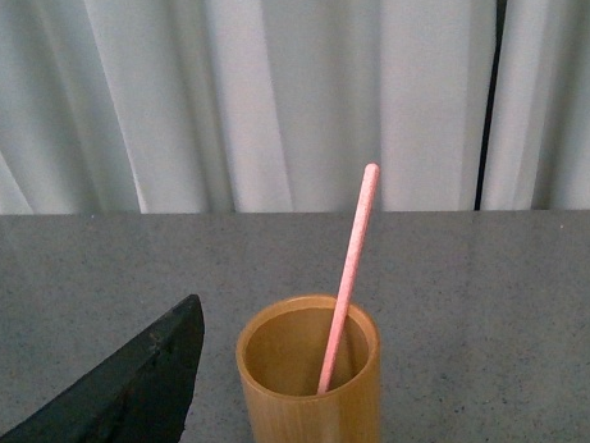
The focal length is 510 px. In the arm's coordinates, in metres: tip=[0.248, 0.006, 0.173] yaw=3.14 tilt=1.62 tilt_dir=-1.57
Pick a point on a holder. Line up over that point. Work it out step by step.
Holder: pixel (310, 410)
Where the gripper would land: below the picture
Gap right in the picture ≈ -0.038 m
Gap up in the picture ≈ 0.107 m
Picture right, in the arm's axes = (cos(yaw), sin(yaw)) = (cos(3.14), sin(3.14)) = (-1.000, 0.002)
Picture up, in the arm's axes = (-sin(yaw), cos(yaw)) = (-0.002, -1.000)
Move = gap right · picture right + gap up · picture up = -0.038 · (-1.000, 0.002) + 0.107 · (-0.002, -1.000) = (0.038, -0.107) m
New position = tip + move = (0.248, 0.006) + (0.038, -0.107) = (0.286, -0.101) m
Length of the move = √(0.038² + (-0.107)²) = 0.114 m
Already lined up (within 0.02 m)? 0.114 ≥ 0.02, so no
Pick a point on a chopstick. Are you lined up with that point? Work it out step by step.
Chopstick: pixel (348, 275)
Where the gripper would land: below the picture
Gap right in the picture ≈ -0.018 m
Gap up in the picture ≈ 0.177 m
Picture right, in the arm's axes = (cos(yaw), sin(yaw)) = (cos(3.14), sin(3.14)) = (-1.000, 0.002)
Picture up, in the arm's axes = (-sin(yaw), cos(yaw)) = (-0.002, -1.000)
Move = gap right · picture right + gap up · picture up = -0.018 · (-1.000, 0.002) + 0.177 · (-0.002, -1.000) = (0.018, -0.177) m
New position = tip + move = (0.248, 0.006) + (0.018, -0.177) = (0.266, -0.171) m
Length of the move = √(0.018² + (-0.177)²) = 0.178 m
Lined up (within 0.02 m)? 0.178 ≥ 0.02, so no
